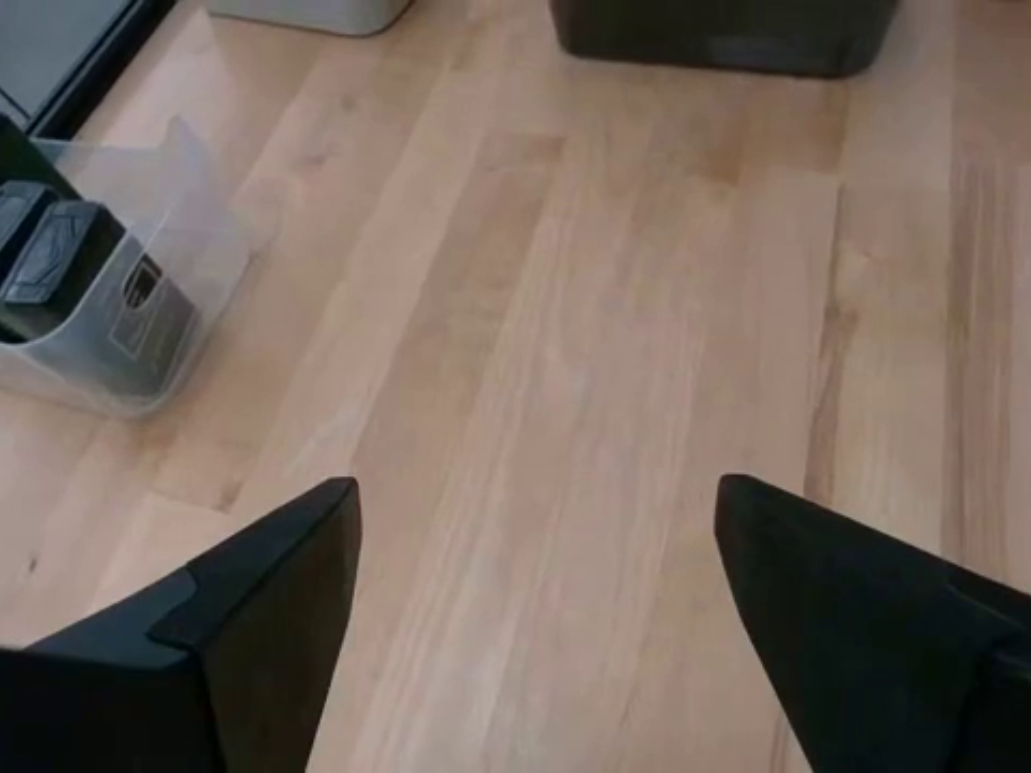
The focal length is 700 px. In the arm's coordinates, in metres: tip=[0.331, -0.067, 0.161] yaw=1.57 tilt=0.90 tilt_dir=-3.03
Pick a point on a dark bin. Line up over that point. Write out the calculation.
Dark bin: pixel (815, 39)
Going straight down, the gripper lands at: (562, 684)
Error right in the image ≈ 0.151 m
Error up in the image ≈ 0.293 m
Image right, in the arm's axes = (cos(yaw), sin(yaw)) = (cos(1.57), sin(1.57)) = (0.001, 1.000)
Image up, in the arm's axes = (-sin(yaw), cos(yaw)) = (-1.000, 0.001)
Move = error right × image right + error up × image up = 0.151 × (0.001, 1.000) + 0.293 × (-1.000, 0.001) = (-0.293, 0.151) m
Target = tip + move = (0.331, -0.067) + (-0.293, 0.151) = (0.038, 0.084) m
Distance to move = √((-0.293)² + 0.151²) = 0.330 m
Lined up already (within 0.02 m)? 0.330 ≥ 0.02, so no
